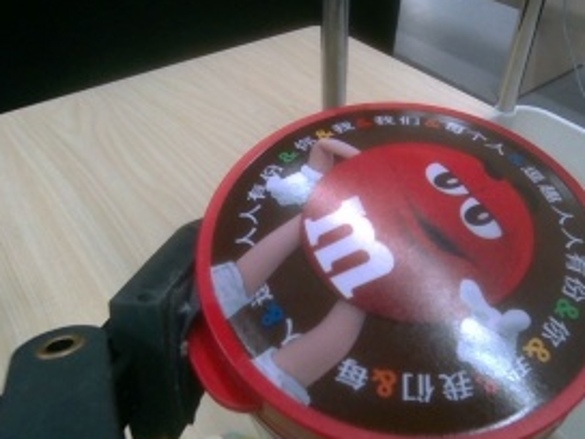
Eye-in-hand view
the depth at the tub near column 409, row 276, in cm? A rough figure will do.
7
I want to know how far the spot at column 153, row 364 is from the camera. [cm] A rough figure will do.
7
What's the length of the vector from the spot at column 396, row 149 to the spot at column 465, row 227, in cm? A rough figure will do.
2
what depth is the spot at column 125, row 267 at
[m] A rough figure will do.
0.34
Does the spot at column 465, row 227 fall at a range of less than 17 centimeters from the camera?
Yes
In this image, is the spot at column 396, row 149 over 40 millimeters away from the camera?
Yes
